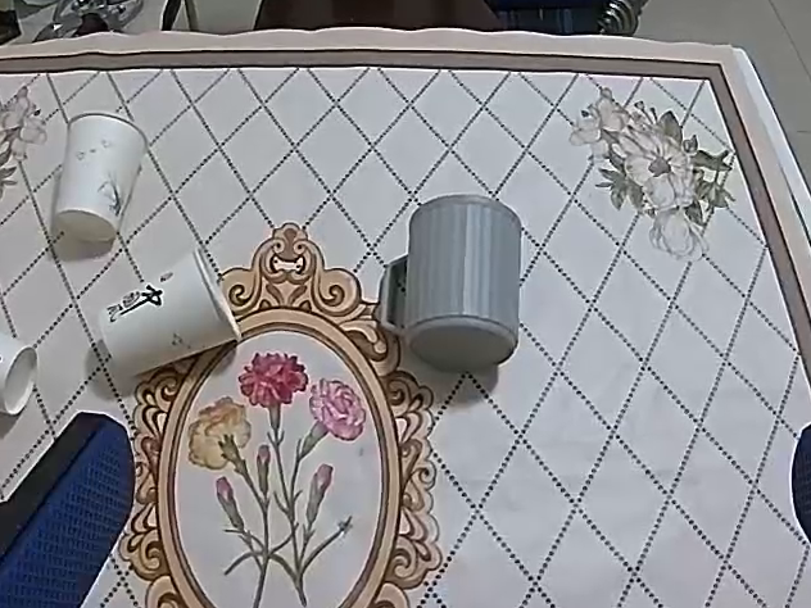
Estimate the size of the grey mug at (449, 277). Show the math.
Actual span: about 11.8 cm
Edges: (446, 369), (453, 196)
Apparent span = sqrt((453 - 446)^2 + (369 - 196)^2) = 173 px
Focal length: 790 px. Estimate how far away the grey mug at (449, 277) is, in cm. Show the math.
Depth = focal length * actual span / apparent span = 790 * 11.8 / 173 = 53.9 cm
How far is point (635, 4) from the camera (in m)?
1.872
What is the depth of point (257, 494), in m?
0.478
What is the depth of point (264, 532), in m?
0.462
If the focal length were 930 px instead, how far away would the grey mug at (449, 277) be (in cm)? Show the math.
Depth = focal length * actual span / apparent span = 930 * 11.8 / 173 = 63.4 cm
